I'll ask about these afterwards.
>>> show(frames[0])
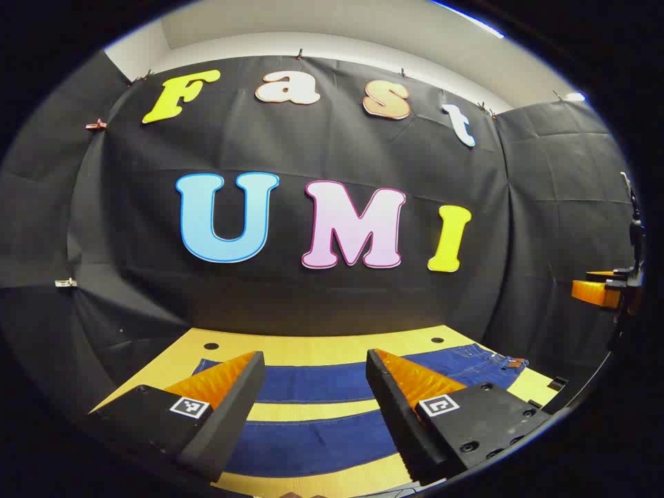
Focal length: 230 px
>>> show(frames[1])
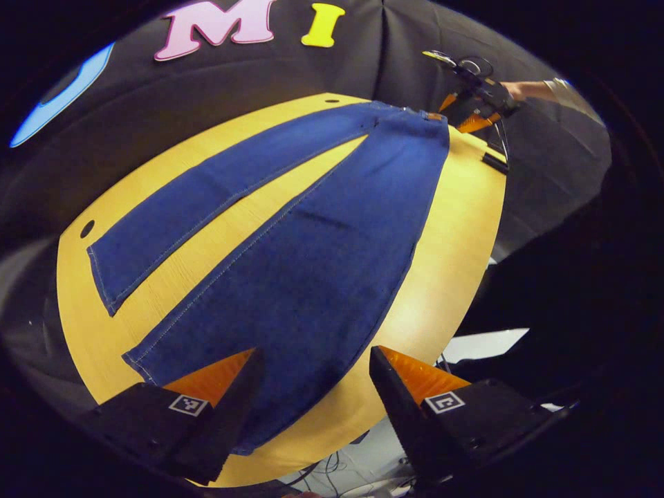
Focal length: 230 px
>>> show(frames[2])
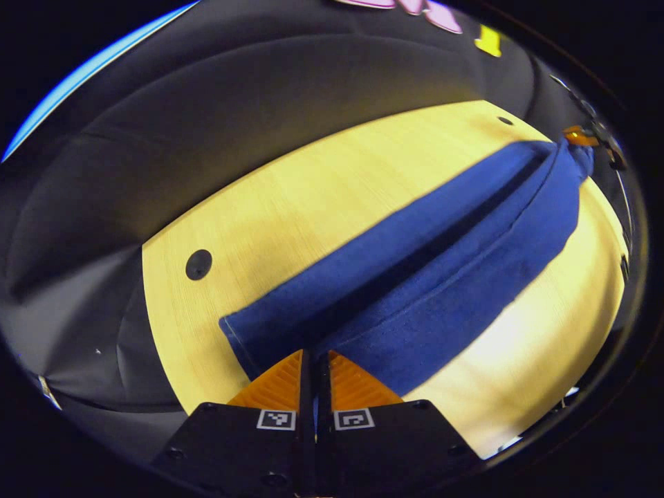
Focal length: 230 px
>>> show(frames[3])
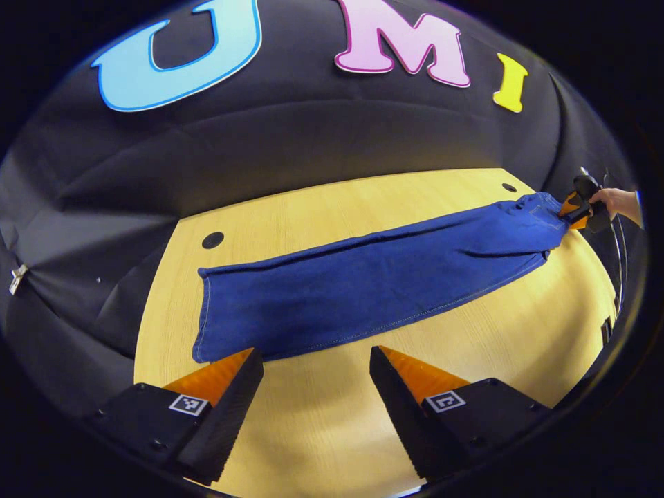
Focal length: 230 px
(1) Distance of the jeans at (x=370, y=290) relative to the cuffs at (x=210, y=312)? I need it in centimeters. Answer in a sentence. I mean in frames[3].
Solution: From the cuffs at (x=210, y=312) to the jeans at (x=370, y=290) it is 24.9cm.
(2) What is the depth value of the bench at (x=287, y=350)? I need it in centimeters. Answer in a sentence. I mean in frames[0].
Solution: The distance between the lens and the bench at (x=287, y=350) is 66.8cm.
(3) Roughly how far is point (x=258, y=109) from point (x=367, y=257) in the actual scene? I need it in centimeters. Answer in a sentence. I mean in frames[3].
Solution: Going straight from point (x=258, y=109) to point (x=367, y=257) covers 35.2cm.
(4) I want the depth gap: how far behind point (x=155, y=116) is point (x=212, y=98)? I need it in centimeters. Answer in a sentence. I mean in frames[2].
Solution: The range offset of point (x=212, y=98) beyond point (x=155, y=116) is 2.9cm.
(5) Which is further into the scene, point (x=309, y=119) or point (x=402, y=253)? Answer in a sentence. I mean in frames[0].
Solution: In terms of distance to the camera, between point (x=309, y=119) and point (x=402, y=253) the larger belongs to point (x=402, y=253).
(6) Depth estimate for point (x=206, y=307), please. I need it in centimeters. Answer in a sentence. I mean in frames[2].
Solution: Point (x=206, y=307) is at a depth of 25.9cm.
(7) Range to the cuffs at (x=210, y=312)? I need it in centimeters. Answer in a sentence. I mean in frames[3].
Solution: The camera is separated from the cuffs at (x=210, y=312) by 29.7cm.
